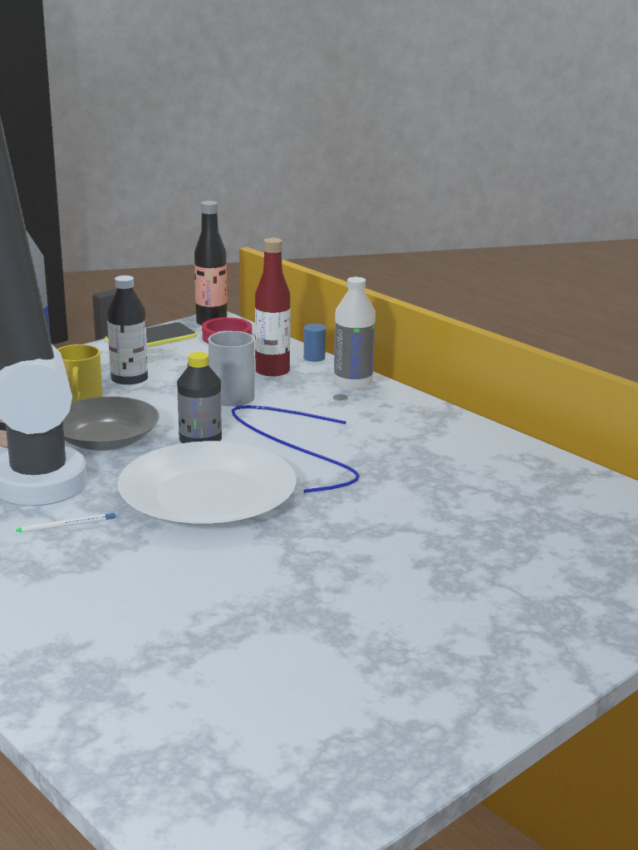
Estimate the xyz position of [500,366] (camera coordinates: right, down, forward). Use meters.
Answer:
(0.293, -0.095, 1.892)

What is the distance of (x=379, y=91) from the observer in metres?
5.228

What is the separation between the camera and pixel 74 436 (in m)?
1.763

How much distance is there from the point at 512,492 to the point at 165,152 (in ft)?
12.483

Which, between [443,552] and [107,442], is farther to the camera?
[107,442]

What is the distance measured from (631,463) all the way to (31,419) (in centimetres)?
87.3

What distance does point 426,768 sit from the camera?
1121 mm

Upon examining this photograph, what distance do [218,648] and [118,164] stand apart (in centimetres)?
408.7

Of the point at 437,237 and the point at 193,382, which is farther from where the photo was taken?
the point at 437,237

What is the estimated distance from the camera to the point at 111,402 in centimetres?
182.3

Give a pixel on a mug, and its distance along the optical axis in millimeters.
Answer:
[83, 370], 1861 millimeters

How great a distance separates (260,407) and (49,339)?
0.434m

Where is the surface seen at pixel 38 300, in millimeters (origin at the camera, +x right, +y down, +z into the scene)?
(-361, -161, 1506)

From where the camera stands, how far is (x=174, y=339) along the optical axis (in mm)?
2143

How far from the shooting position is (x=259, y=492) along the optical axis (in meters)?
1.612

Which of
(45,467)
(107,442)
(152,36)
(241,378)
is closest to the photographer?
(45,467)

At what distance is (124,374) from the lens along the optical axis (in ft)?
6.407

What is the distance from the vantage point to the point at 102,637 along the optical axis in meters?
1.304
